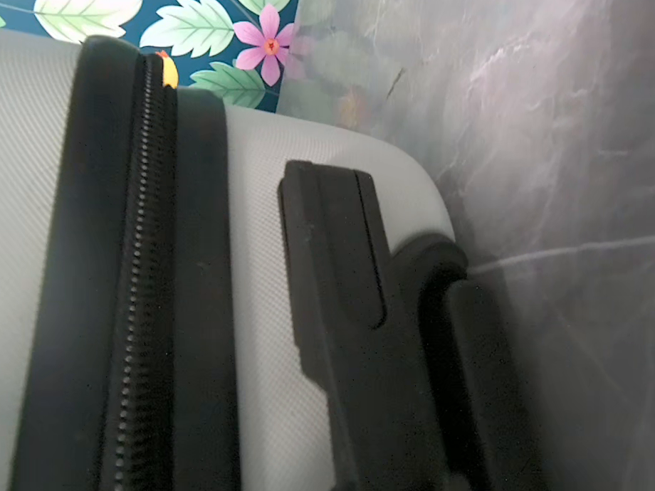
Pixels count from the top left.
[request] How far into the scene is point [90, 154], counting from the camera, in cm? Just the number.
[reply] 12.3
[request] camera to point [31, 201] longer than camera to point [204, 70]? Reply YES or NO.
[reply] NO
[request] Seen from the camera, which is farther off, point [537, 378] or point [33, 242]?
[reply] point [537, 378]
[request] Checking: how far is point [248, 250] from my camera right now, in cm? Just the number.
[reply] 12.8
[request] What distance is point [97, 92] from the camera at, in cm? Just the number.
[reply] 13.2
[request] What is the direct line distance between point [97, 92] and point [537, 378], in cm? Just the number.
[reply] 14.5
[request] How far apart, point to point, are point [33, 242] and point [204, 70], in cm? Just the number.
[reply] 33.9
